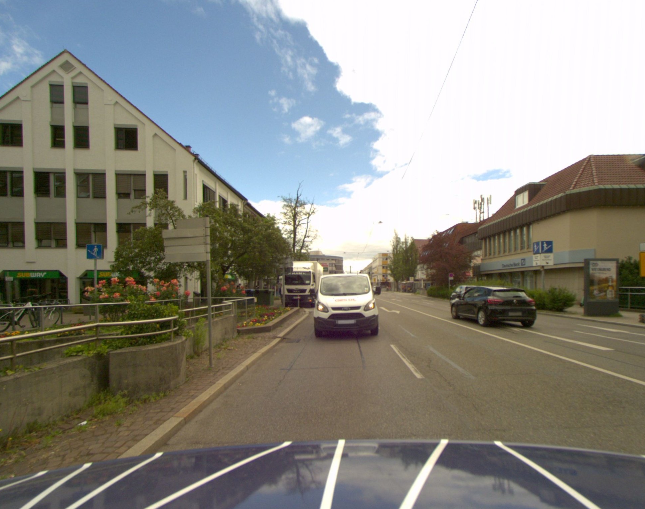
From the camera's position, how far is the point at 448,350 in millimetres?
7166

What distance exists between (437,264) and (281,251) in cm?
2306

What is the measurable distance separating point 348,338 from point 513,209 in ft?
95.7

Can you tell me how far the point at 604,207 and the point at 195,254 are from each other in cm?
2611

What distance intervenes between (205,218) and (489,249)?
101 feet

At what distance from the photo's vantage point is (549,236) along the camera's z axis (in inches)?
923

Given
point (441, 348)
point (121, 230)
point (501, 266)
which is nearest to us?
point (441, 348)

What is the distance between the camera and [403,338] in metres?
9.10

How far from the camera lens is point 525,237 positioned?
27.4m

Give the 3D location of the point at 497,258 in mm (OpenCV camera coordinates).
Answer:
(18768, 485, 31385)

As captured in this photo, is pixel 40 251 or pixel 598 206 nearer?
pixel 598 206

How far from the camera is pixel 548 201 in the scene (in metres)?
23.5

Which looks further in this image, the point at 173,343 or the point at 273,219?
the point at 273,219

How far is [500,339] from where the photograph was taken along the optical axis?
8.12 m

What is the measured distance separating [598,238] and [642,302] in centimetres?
686

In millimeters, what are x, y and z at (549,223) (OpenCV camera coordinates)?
(18229, -2407, 23561)

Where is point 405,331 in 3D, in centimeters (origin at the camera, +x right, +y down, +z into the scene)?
(297, 274, 1036)

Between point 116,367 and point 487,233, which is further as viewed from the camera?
point 487,233

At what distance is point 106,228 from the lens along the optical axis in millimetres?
23494

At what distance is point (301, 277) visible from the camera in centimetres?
2359

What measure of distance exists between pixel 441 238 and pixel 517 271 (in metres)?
11.1

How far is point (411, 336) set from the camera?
9.32 meters

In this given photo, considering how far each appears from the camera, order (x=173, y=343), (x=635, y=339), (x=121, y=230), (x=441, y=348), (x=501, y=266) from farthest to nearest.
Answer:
(x=501, y=266), (x=121, y=230), (x=635, y=339), (x=441, y=348), (x=173, y=343)
